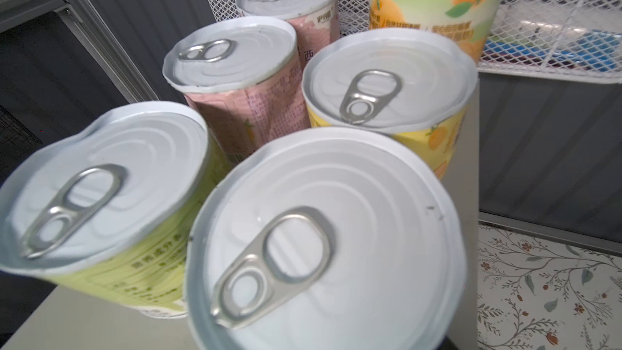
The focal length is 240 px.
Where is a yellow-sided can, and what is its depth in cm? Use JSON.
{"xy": [102, 199], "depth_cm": 8.3}
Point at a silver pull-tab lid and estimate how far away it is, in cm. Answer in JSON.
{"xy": [278, 287], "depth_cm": 6.1}
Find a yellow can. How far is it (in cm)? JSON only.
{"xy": [391, 82], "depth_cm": 10.5}
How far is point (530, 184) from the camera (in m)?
0.446
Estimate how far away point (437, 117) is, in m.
0.087
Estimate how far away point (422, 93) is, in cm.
9.8
